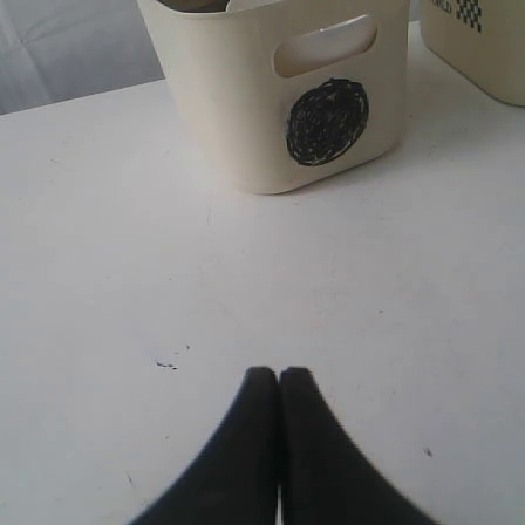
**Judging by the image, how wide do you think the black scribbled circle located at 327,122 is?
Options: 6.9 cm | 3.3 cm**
6.9 cm

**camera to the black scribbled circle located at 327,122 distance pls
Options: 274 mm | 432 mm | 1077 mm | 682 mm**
432 mm

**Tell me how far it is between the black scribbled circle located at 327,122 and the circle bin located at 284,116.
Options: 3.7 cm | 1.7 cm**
3.7 cm

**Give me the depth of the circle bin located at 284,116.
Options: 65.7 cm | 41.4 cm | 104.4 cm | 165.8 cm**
41.4 cm

